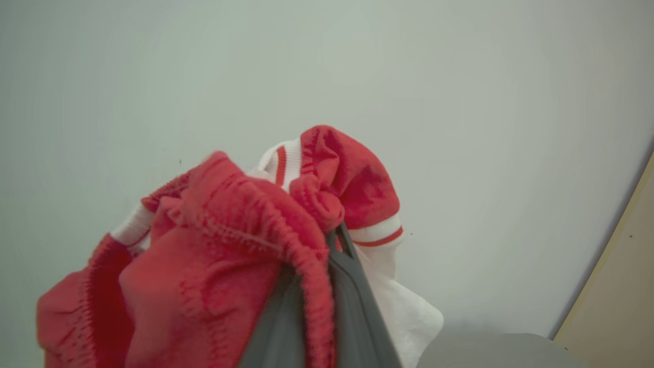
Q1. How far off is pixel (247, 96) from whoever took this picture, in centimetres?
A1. Approx. 45.3 cm.

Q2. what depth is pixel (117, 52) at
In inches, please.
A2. Approx. 15.5 in.

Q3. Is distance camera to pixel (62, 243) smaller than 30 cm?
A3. No.

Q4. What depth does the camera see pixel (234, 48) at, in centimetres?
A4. Approx. 42.8 cm.

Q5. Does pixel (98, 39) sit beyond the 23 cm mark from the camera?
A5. Yes.

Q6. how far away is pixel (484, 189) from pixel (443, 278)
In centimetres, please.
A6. Approx. 22.2 cm.

